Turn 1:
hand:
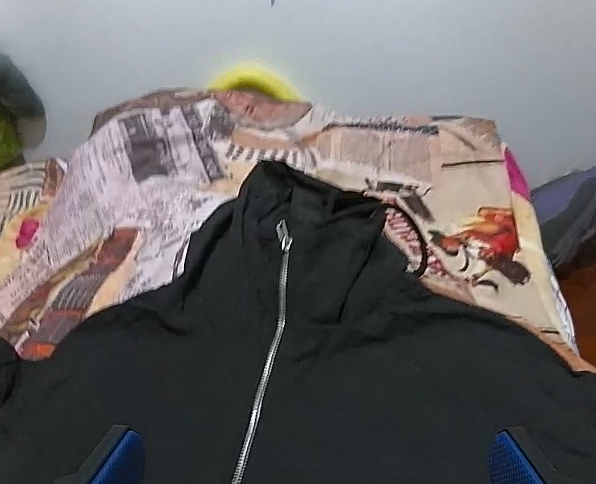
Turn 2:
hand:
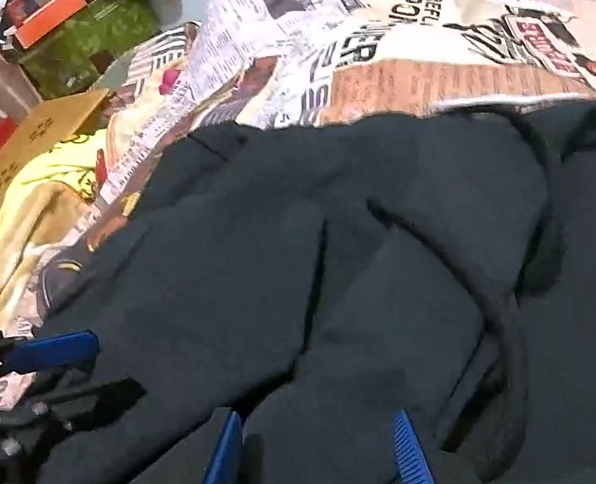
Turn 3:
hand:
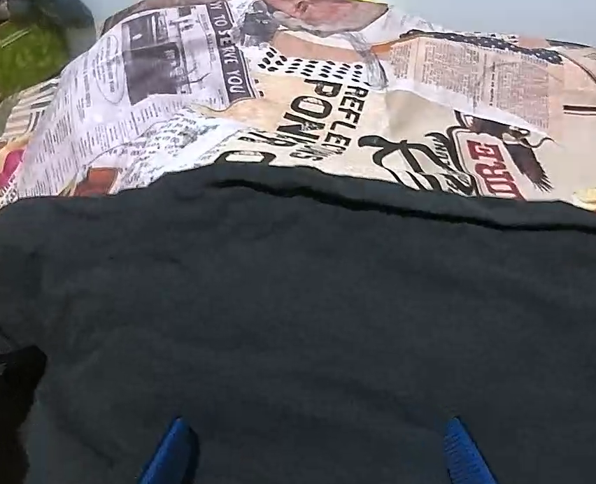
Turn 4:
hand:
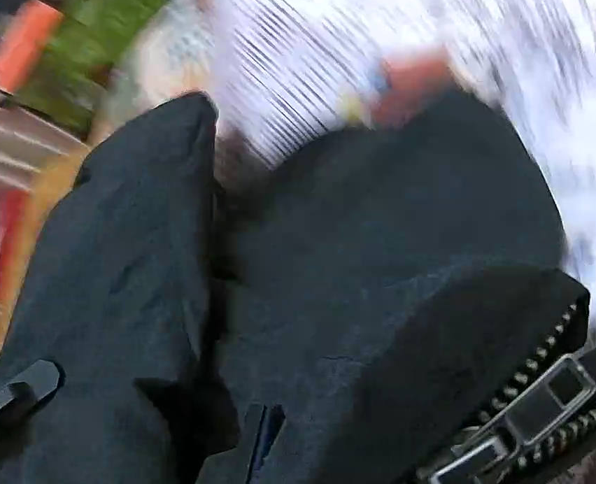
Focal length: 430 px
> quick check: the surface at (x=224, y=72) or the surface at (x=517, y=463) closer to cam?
I'd say the surface at (x=517, y=463).
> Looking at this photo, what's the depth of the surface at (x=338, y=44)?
Looks like 0.195 m.
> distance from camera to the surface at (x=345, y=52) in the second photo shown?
Maybe 0.390 m.
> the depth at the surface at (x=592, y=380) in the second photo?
The surface at (x=592, y=380) in the second photo sits about 0.127 m away.
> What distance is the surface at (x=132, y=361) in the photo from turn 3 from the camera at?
It's about 0.141 m away.
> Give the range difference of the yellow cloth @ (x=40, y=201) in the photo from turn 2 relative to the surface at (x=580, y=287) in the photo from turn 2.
Around 0.331 m, I think.
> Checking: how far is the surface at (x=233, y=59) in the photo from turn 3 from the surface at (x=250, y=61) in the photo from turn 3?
roughly 0.019 m
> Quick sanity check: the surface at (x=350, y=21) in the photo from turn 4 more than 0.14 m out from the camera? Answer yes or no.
Yes
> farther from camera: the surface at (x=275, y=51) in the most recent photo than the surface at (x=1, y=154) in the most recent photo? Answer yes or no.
No
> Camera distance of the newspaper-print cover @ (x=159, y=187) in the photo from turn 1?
Maybe 0.595 m.
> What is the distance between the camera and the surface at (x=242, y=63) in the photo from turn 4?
The surface at (x=242, y=63) in the photo from turn 4 sits about 0.236 m away.
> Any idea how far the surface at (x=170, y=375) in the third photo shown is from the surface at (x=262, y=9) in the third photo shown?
Around 0.516 m, point to point.
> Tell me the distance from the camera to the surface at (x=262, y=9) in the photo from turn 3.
0.511 m or so.
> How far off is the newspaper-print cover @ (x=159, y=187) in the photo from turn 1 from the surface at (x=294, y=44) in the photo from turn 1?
Estimated: 0.943 m.
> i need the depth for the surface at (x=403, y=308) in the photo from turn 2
Looks like 0.159 m.
